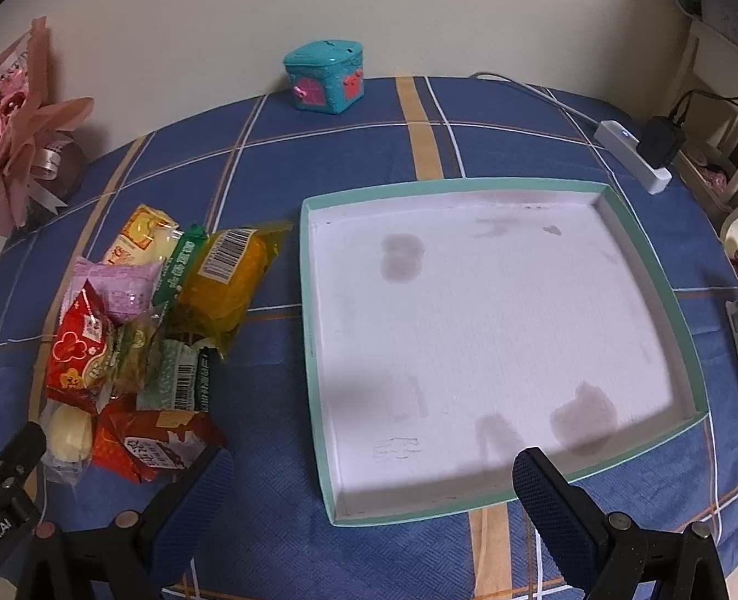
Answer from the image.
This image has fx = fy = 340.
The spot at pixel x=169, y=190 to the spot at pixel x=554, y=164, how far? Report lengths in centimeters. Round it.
Close to 44 centimeters.
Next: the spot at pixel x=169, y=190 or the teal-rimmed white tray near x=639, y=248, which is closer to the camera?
The teal-rimmed white tray near x=639, y=248.
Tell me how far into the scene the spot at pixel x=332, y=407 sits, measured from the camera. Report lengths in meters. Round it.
About 0.20 meters from the camera.
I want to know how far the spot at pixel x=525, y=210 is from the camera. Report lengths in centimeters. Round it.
Depth: 28 centimeters.
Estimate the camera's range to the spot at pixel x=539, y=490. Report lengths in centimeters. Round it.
Roughly 8 centimeters from the viewpoint.
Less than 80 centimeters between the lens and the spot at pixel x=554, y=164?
yes
